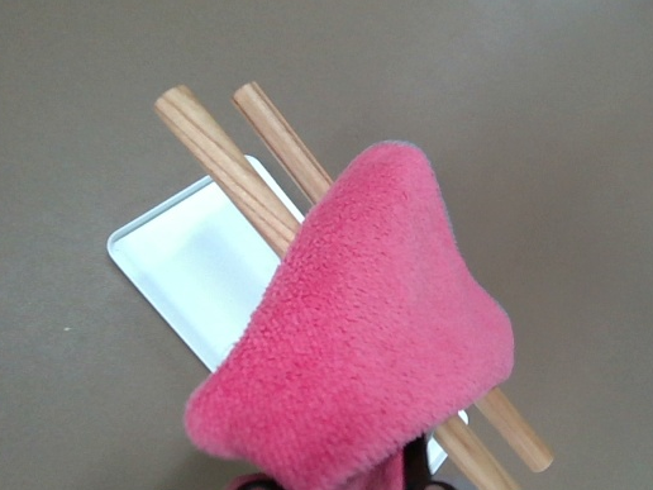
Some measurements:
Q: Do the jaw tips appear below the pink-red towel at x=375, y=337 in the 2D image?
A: yes
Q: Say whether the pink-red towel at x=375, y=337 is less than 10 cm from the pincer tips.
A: yes
